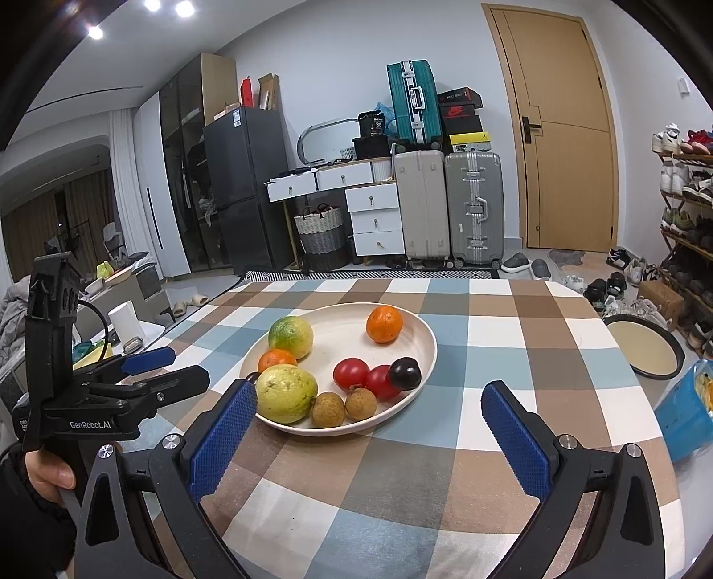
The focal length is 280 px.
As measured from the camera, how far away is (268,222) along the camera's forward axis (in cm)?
193.8

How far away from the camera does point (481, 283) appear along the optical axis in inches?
15.93

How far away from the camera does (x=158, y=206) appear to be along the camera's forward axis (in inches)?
90.31

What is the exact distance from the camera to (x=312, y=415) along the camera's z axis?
0.642 ft

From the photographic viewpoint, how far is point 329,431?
0.570 ft

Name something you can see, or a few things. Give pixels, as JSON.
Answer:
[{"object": "round tray", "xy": [641, 352]}, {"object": "blue bag", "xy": [684, 414]}]

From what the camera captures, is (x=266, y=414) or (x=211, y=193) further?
(x=211, y=193)

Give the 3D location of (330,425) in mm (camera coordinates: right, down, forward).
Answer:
(-29, 88, 191)

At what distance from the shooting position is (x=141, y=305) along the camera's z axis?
3.472 feet

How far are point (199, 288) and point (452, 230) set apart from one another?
2251 mm

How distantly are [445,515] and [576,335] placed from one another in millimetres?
247

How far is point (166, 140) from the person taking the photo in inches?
74.51

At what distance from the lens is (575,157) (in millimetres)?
1391

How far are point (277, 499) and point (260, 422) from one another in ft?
0.268

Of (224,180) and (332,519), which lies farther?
(224,180)

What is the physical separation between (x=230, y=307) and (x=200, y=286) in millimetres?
2319

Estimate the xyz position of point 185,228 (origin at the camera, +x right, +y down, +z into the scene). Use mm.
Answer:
(-1955, -848, 2341)

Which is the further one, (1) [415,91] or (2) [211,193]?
(2) [211,193]
